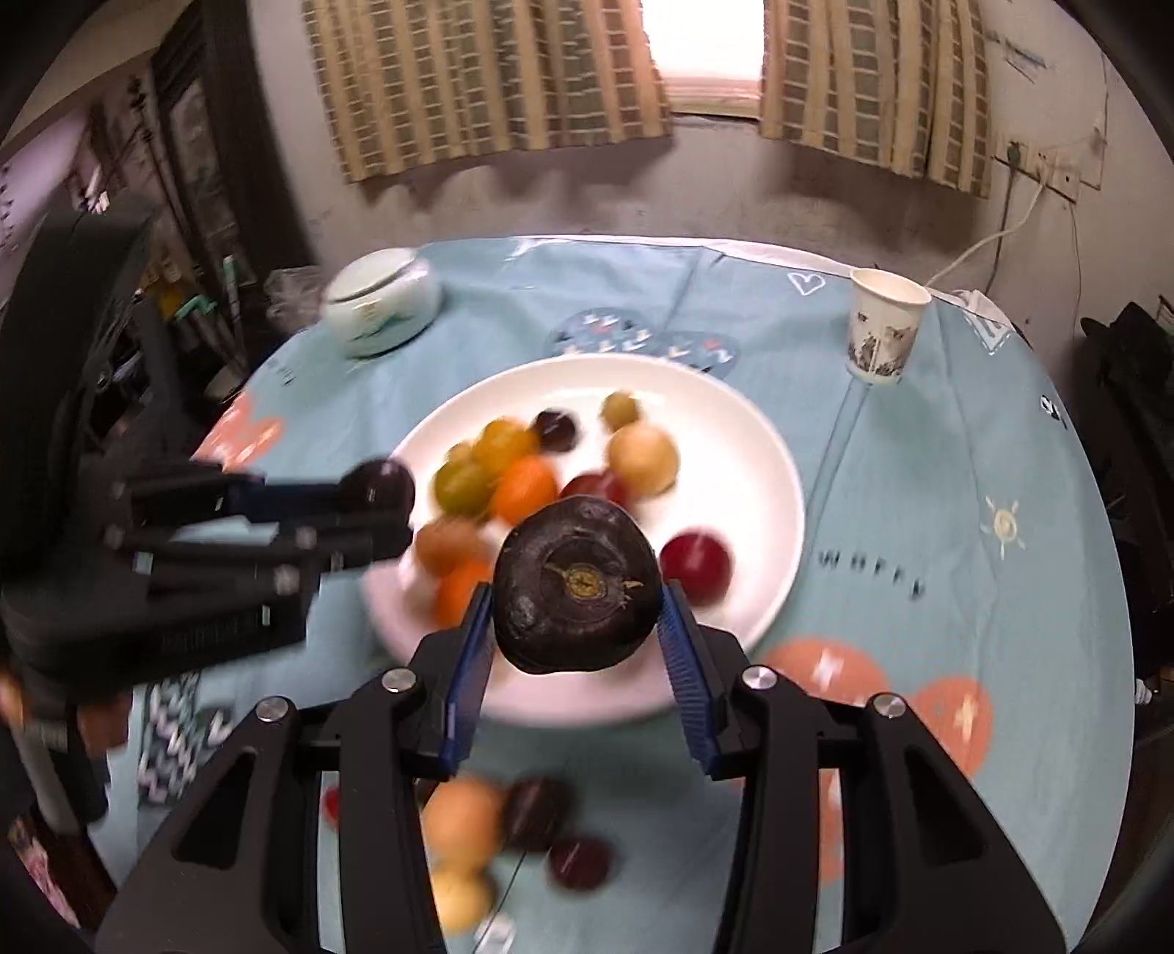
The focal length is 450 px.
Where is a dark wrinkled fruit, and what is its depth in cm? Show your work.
Location: (577, 577)
Opposite edges: (571, 498), (581, 671)
Apparent size = √((581 − 571)² + (671 − 498)²) = 173 px
True size ≈ 4.4 cm
Distance = focal length × true size / apparent size = 450 × 4.4 / 173 = 11.4 cm
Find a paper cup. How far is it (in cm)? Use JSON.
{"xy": [890, 303], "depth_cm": 25.5}
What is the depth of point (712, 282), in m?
0.42
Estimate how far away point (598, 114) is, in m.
0.65
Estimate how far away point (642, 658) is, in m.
0.20
